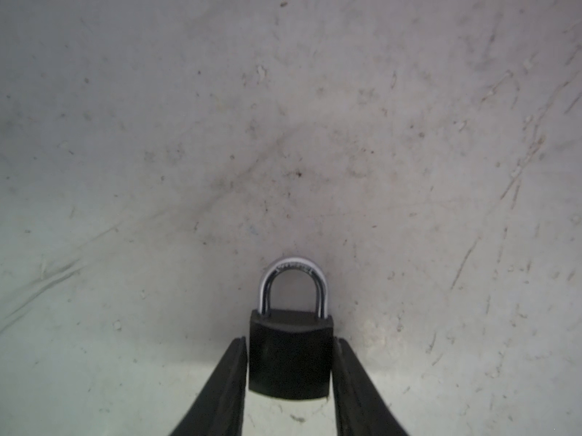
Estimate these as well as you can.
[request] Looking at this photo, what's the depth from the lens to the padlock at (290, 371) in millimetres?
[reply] 90mm
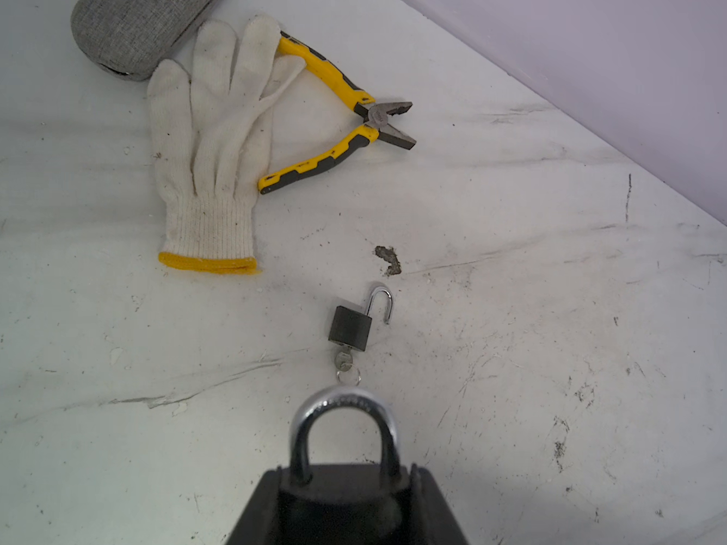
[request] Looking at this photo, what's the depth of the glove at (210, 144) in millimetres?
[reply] 280mm
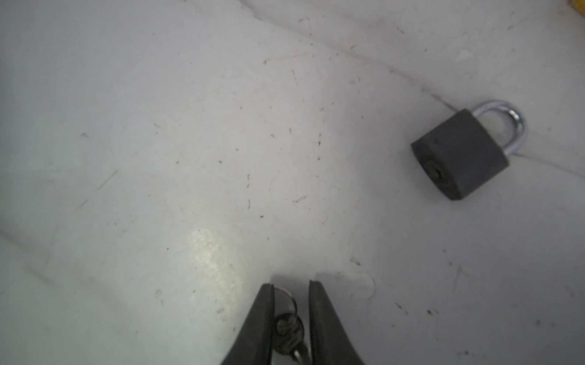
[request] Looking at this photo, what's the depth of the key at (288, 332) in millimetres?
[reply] 93mm
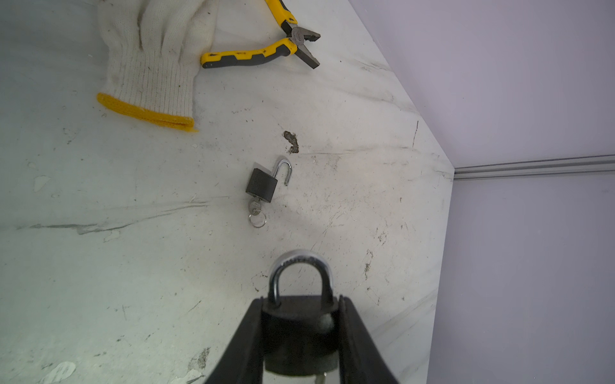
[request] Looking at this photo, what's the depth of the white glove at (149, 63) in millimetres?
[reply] 185mm
